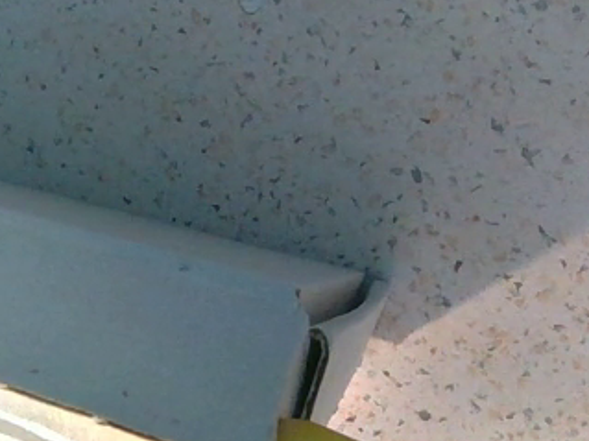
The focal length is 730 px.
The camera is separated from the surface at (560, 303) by 0.21 m.
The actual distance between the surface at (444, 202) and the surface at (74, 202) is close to 0.12 m.
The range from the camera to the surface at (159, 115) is 0.23 m.
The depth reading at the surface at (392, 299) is 0.22 m.
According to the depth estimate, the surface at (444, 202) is 0.21 m from the camera.
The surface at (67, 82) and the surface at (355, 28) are 0.10 m apart.
